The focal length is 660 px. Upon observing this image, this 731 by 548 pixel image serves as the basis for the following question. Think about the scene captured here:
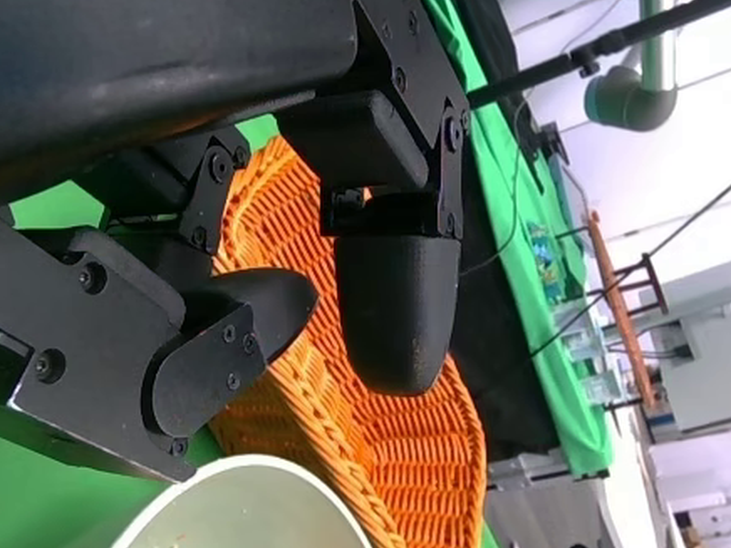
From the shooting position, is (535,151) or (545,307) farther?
(535,151)

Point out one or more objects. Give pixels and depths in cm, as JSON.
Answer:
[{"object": "basket", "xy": [396, 454], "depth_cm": 50.5}]

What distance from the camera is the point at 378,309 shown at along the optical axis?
153mm

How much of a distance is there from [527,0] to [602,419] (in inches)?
39.71

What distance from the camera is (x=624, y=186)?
69.77 inches

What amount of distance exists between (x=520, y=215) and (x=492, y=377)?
261mm

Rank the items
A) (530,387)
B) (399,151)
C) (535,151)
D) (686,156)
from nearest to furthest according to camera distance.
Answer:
(399,151) < (530,387) < (535,151) < (686,156)

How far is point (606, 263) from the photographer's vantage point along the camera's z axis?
1158mm

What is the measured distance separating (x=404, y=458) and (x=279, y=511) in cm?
23.0

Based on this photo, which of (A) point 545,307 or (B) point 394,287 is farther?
(A) point 545,307

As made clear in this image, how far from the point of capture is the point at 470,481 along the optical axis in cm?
48.6

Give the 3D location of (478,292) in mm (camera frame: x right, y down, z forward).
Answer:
(167, 27, 971)

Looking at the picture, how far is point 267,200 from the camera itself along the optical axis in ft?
1.45

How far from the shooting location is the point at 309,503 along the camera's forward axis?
284 mm

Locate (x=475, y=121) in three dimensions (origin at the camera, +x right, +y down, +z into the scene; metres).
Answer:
(0.149, -0.208, 0.885)

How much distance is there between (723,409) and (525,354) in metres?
0.55

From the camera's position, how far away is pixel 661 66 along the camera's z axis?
48.93 inches

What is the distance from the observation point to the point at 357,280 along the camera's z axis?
155 millimetres
